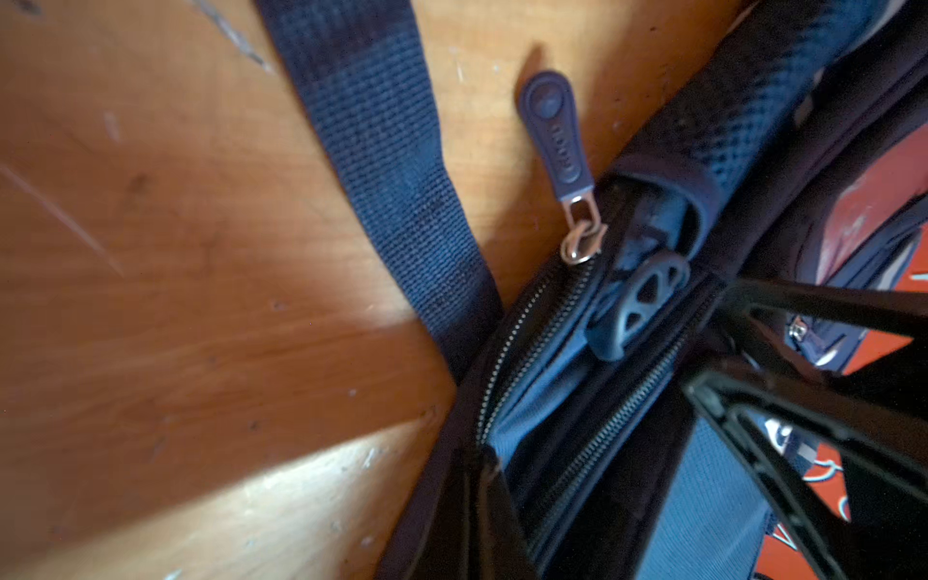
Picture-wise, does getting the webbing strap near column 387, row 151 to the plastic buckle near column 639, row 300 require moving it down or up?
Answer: down
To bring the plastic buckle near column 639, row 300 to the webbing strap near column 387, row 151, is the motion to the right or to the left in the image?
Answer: left
